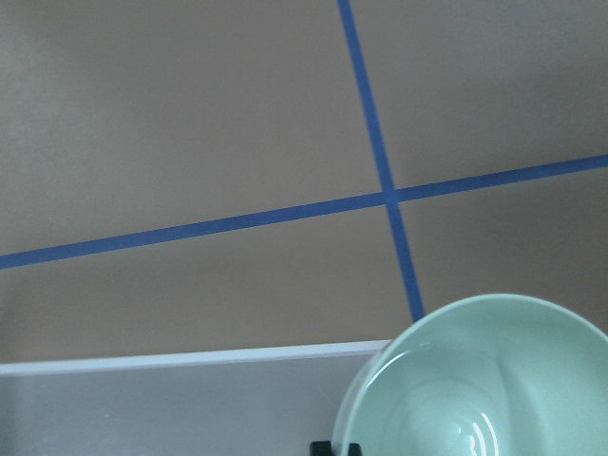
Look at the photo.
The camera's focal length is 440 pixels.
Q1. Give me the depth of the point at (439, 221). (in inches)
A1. 13.0 in

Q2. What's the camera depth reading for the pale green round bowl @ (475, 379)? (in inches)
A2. 8.4 in

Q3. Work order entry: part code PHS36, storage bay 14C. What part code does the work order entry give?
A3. PHS36

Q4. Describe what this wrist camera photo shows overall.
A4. The camera looks down at a brownish-grey surface crossed by blue lines, with a pale strip running across it lower down. A smooth, pale green round dish, which looks like a bowl, sits at the lower right and is cut off by the edge of the photo. A small dark shape pokes in at the bottom edge, near the rim of the dish.

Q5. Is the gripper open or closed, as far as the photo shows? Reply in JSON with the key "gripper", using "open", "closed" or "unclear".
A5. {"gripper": "unclear"}

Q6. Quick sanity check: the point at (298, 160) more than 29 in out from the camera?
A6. no

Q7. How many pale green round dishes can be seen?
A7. There is one pale green round dish.

